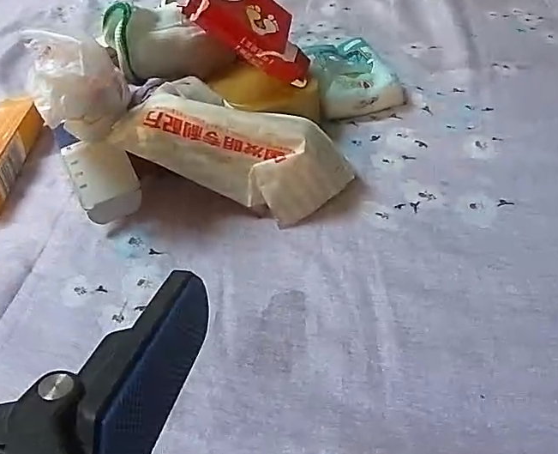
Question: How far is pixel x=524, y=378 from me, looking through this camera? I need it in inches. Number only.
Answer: 7.2

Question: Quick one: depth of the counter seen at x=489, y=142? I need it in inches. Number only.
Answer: 11.5

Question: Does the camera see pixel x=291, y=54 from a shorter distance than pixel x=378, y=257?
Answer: No

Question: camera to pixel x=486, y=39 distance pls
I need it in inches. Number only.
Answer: 15.5

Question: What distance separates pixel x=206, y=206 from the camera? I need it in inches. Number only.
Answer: 11.1

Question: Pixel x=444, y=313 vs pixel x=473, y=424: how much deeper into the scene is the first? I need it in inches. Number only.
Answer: 1.6

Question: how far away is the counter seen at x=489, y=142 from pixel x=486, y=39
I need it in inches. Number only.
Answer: 6.0

